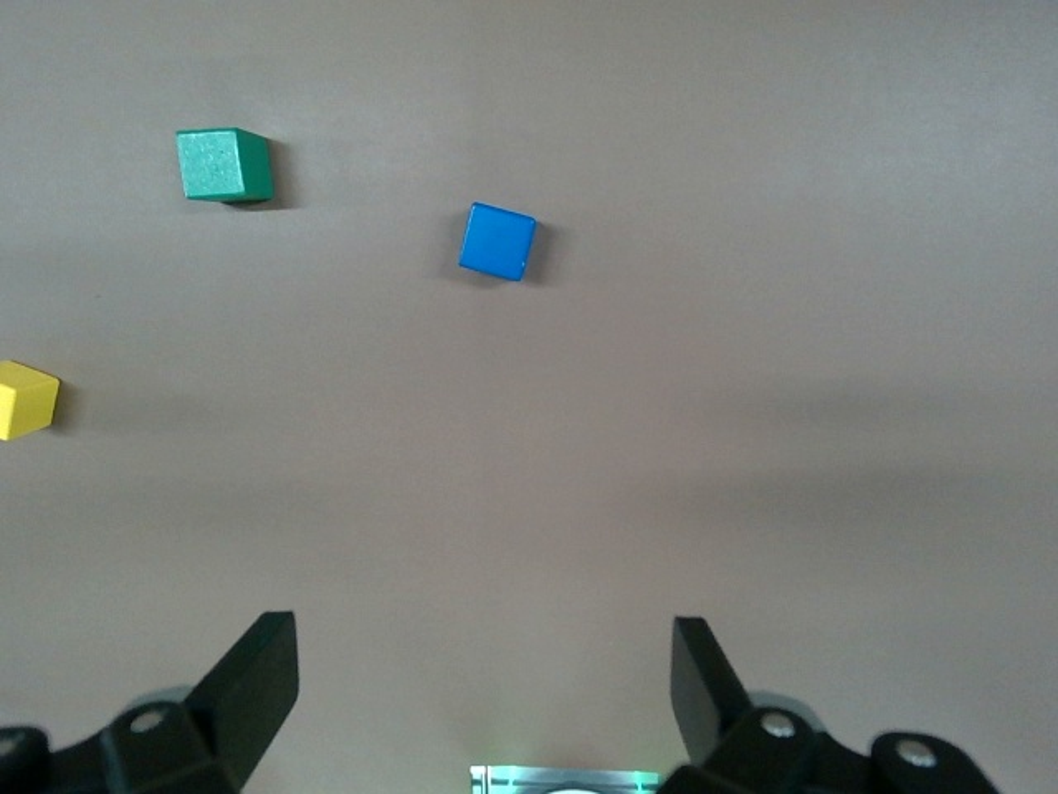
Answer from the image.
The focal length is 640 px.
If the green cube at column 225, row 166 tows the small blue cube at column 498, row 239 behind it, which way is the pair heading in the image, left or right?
left
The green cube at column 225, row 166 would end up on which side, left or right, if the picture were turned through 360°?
left
